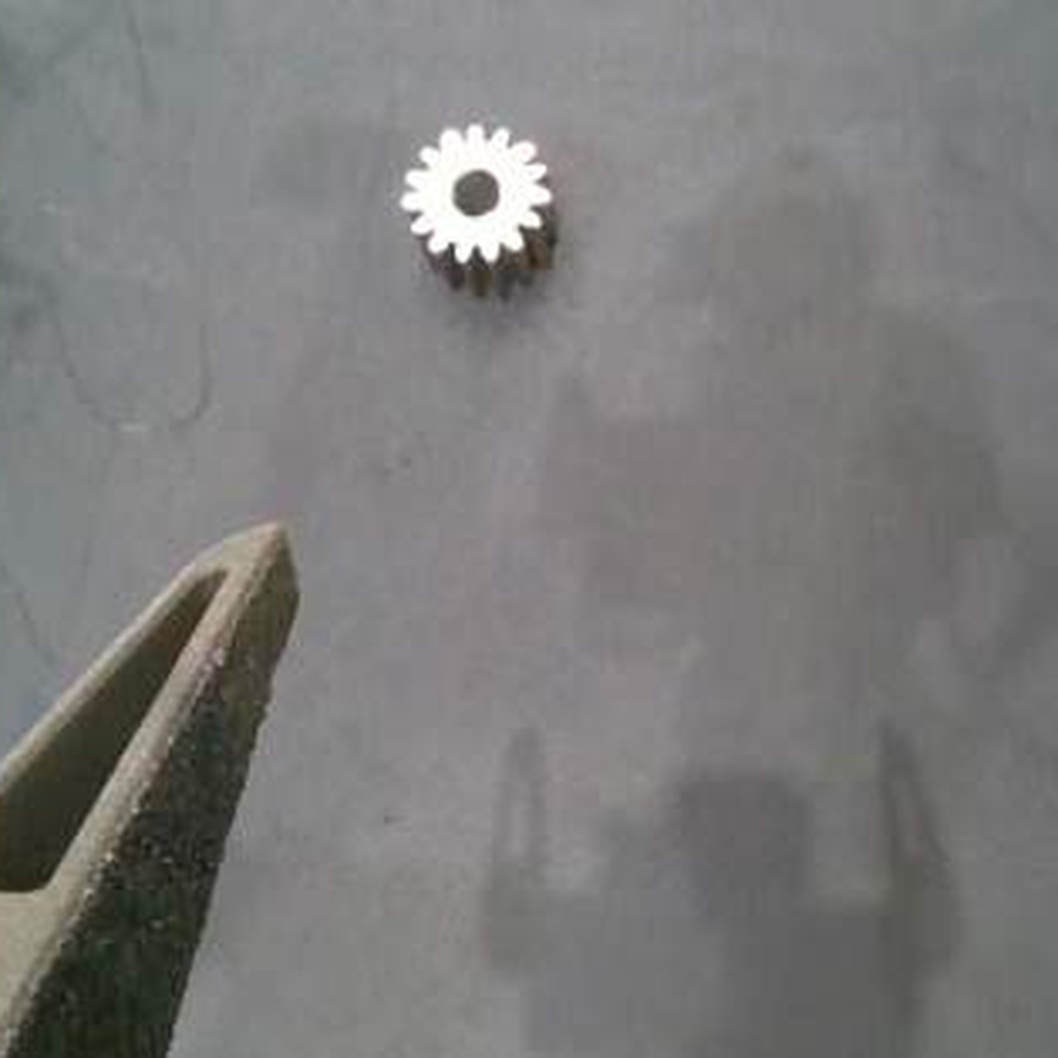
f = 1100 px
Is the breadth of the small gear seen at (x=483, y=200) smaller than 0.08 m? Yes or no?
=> Yes.
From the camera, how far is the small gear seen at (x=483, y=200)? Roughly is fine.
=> Maybe 0.32 m.
